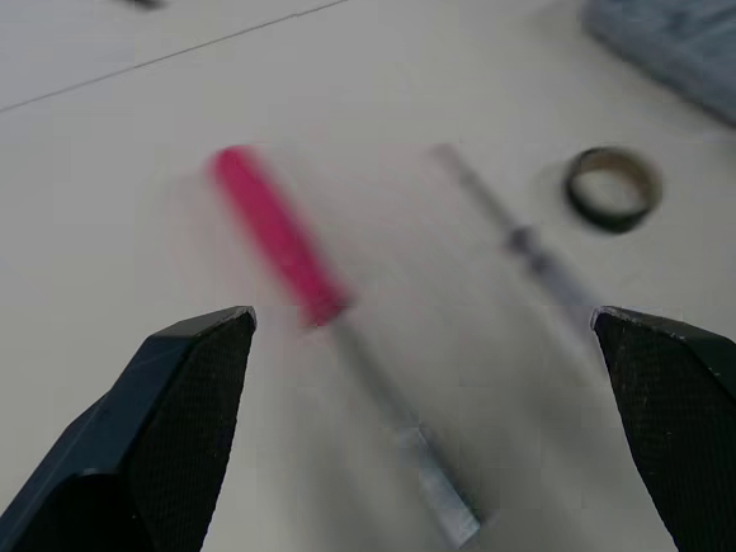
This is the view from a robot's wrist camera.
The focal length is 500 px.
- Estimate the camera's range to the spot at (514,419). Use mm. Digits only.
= 170
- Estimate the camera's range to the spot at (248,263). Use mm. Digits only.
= 205
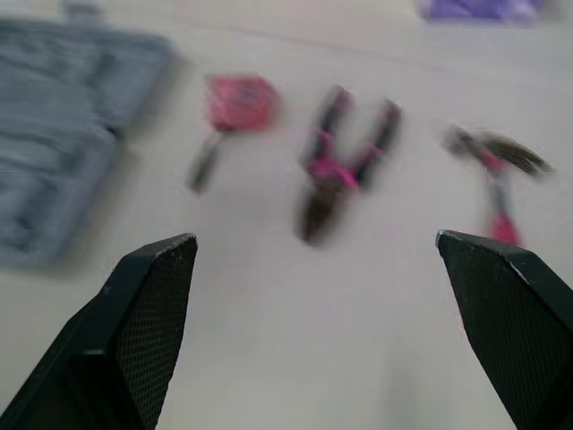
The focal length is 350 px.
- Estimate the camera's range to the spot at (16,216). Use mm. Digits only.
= 238
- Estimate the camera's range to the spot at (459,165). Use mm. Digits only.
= 279
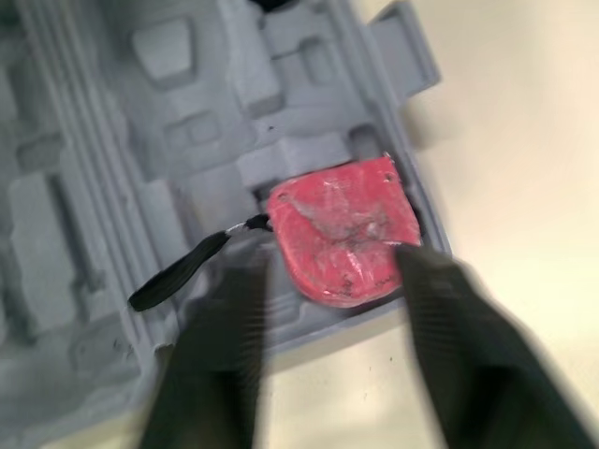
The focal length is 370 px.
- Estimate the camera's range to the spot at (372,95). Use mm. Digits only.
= 164
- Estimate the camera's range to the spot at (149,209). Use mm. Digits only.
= 158
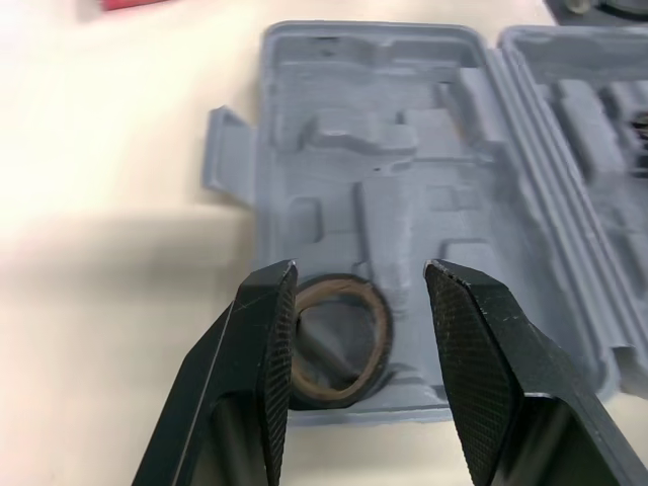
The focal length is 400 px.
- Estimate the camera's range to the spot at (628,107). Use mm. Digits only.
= 208
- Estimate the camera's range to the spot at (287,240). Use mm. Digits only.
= 158
